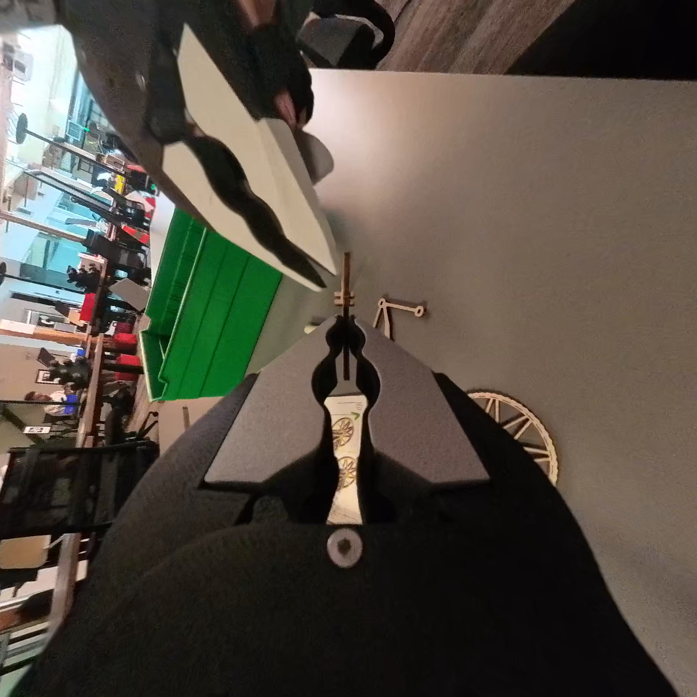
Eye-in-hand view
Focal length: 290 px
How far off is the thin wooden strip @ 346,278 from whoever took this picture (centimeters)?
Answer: Roughly 14.1 centimeters
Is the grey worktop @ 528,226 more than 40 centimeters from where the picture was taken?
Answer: No
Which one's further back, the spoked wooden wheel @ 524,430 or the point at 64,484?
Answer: The point at 64,484
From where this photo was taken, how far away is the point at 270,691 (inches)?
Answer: Roughly 1.4 inches
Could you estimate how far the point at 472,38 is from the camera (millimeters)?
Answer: Roughly 1078 millimeters
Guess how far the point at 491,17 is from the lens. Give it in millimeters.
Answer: Roughly 1036 millimeters
